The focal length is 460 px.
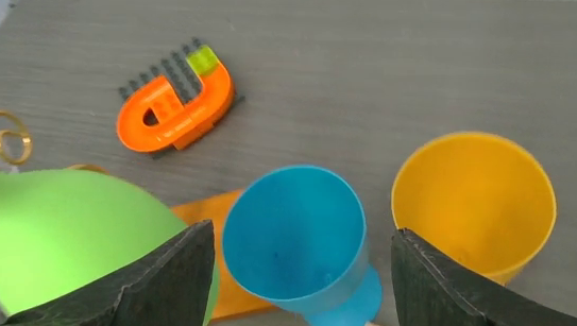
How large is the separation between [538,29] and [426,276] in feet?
1.57

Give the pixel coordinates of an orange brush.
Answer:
(179, 104)

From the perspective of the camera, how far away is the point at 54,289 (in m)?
0.17

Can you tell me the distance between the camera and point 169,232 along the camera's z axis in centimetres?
22.0

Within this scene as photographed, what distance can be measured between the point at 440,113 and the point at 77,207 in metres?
0.38

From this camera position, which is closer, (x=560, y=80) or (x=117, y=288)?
(x=117, y=288)

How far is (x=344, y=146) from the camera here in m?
0.48

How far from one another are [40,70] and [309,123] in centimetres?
42.6

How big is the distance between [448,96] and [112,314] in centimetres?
45.1

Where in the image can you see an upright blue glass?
[295,237]

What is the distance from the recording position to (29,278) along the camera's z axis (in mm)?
173

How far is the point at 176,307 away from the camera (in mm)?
110

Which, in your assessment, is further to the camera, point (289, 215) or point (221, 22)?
point (221, 22)

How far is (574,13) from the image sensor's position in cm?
48.0

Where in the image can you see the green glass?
(56, 237)

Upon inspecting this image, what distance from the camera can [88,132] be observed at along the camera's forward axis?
23.20 inches

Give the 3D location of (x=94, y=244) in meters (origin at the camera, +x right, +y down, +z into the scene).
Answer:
(-0.077, 0.033, 0.183)

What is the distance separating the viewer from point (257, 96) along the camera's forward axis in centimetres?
54.2

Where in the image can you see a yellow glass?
(471, 200)

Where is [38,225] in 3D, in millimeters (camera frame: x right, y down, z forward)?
(-93, 23, 173)
